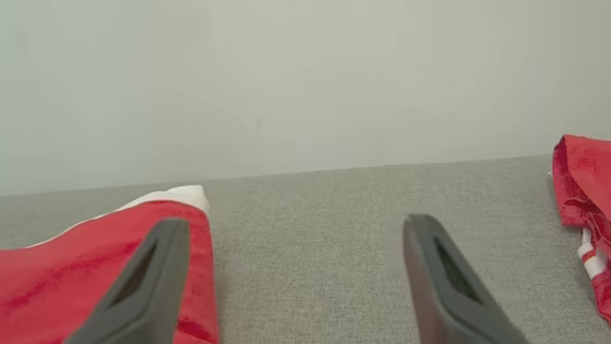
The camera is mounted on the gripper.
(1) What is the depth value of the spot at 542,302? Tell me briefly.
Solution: Estimated at 28.2 cm.
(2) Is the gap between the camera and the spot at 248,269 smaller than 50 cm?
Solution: yes
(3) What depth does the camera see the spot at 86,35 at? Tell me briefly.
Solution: Somewhere near 63.6 cm.
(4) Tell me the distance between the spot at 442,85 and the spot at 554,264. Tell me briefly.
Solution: roughly 33.3 cm
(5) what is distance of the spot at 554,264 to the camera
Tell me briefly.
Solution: The spot at 554,264 sits about 31.1 cm away.
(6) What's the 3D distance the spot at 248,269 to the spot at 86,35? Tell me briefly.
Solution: About 42.6 cm.
